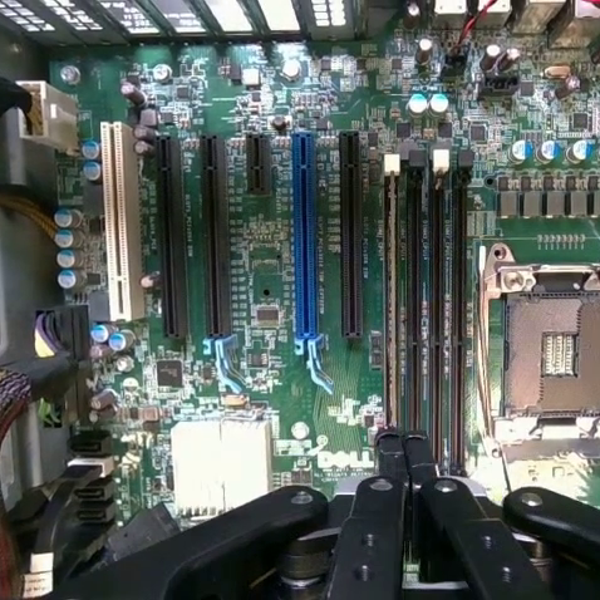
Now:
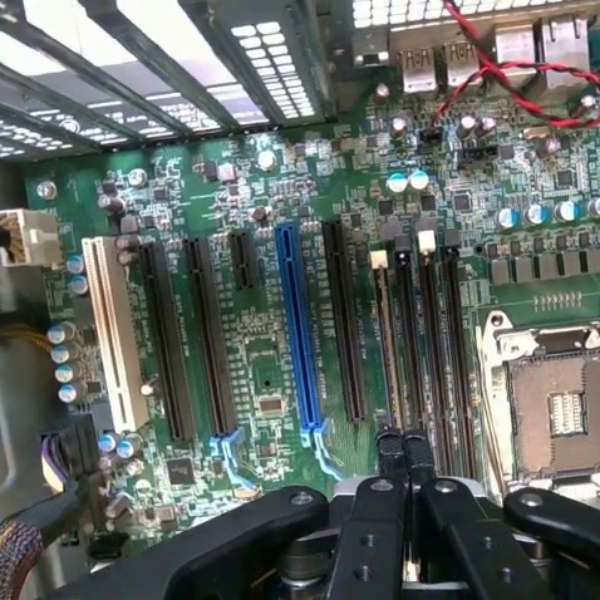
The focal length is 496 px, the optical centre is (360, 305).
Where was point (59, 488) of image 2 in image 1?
[50, 354]
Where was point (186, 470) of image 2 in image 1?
[175, 372]
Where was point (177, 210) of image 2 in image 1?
[198, 110]
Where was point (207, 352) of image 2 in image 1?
[211, 250]
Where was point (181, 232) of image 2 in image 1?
[199, 132]
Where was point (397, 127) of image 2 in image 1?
[424, 47]
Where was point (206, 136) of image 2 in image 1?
[235, 39]
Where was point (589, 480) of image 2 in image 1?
[574, 422]
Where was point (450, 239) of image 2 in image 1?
[464, 159]
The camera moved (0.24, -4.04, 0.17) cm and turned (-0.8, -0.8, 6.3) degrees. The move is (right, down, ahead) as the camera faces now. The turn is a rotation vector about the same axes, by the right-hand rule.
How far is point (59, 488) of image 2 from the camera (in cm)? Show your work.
In image 1: (50, 354)
Lens distortion: small
Corrected for the turn = (50, 354) rotated by (0.8, 0.8, -6.3) degrees = (67, 380)
Parallax in y = 380 - 488 = -108 px
Pixels from centre = 380 - 305 = 75 px
Depth = (focal length · move down - pixels from centre · move ahead) / parallax = (496 · (-4.04) - 75 · 0.17) / (-108) = (-2003.84 - 12.75) / (-108) = -2016.59 / (-108) = 18.7 cm
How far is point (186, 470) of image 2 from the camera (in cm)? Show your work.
In image 1: (175, 372)
Lens distortion: small
Corrected for the turn = (175, 372) rotated by (0.8, 0.8, -6.3) degrees = (191, 384)
Parallax in y = 384 - 470 = -86 px
Pixels from centre = 384 - 305 = 79 px
Depth = (focal length · move down - pixels from centre · move ahead) / parallax = (496 · (-4.04) - 79 · 0.17) / (-86) = (-2003.84 - 13.43) / (-86) = -2017.27 / (-86) = 23.5 cm
